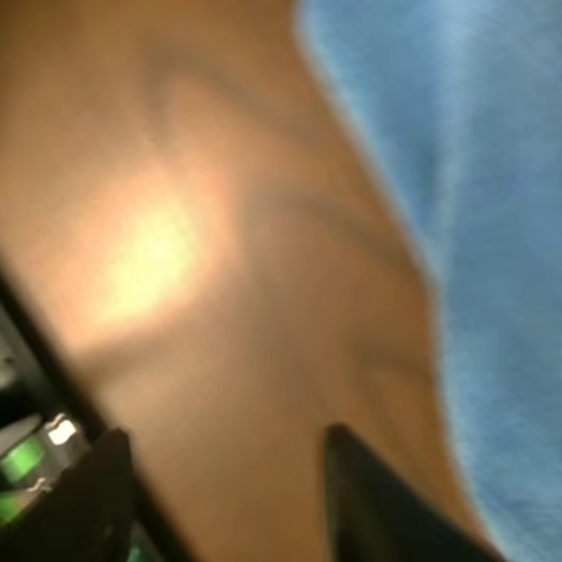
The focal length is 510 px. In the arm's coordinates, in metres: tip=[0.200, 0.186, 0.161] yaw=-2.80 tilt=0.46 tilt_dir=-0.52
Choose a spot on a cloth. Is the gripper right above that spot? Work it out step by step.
Cloth: at (533, 119)
Spot straight below the gripper: (325, 320)
Error right in the picture ≈ 0.088 m
Error up in the picture ≈ 0.094 m
Picture right, in the arm's axes = (cos(yaw), sin(yaw)) = (cos(-2.80), sin(-2.80)) = (-0.942, -0.335)
Picture up, in the arm's axes = (-sin(yaw), cos(yaw)) = (0.335, -0.942)
Move = error right × picture right + error up × picture up = 0.088 × (-0.942, -0.335) + 0.094 × (0.335, -0.942) = (-0.051, -0.118) m
Target = tip + move = (0.200, 0.186) + (-0.051, -0.118) = (0.149, 0.068) m
Distance to move = √((-0.051)² + (-0.118)²) = 0.129 m
Lined up (within 0.02 m)? 0.129 ≥ 0.02, so no
